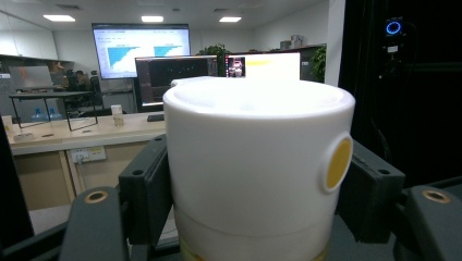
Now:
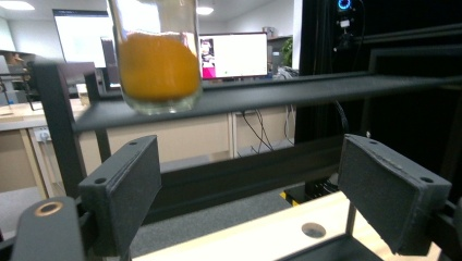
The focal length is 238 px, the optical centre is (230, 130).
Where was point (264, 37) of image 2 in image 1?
[297, 55]
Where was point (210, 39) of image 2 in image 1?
[242, 58]
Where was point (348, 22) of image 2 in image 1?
[396, 47]
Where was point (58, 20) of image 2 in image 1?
[96, 34]
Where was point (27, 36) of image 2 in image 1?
[68, 45]
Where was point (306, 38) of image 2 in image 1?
[347, 63]
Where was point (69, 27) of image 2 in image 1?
[106, 42]
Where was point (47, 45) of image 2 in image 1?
[85, 53]
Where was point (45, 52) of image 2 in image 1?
[83, 60]
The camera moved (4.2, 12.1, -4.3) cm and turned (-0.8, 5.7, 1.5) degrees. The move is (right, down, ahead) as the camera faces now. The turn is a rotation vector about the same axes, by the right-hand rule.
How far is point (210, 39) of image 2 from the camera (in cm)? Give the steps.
Match in image 1: (242, 58)
Lens distortion: small
With the camera's turn undone = (242, 58) rotated by (0.8, -5.7, -1.5) degrees = (216, 54)
Disparity in y = 54 - 39 = 15 px
Pixels from centre = 54 - 130 = -76 px
Depth = (focal length * move down - pixels from centre * move ahead) / disparity = (238 * 12.1 - (-76) * (-4.3)) / 15 = (2879.8 - 326.8) / 15 = 2553 / 15 = 170.2 cm
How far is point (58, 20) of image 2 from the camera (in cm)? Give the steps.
Match in image 1: (96, 34)
Lens distortion: small
With the camera's turn undone = (96, 34) rotated by (0.8, -5.7, -1.5) degrees = (59, 28)
Disparity in y = 28 - 20 = 8 px, too small to triangulate
Depth by eye ≈ 346.7 cm
